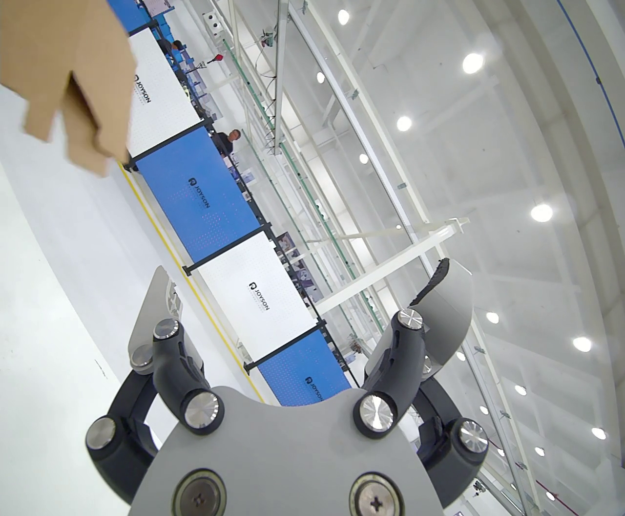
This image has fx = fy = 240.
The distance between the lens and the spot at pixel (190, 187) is 2.726 metres.
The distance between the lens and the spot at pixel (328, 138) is 5.359 metres.
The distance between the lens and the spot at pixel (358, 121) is 4.029 metres.
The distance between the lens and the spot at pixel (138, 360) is 0.084 metres.
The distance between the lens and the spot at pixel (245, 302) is 2.910 metres.
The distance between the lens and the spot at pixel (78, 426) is 0.285 metres.
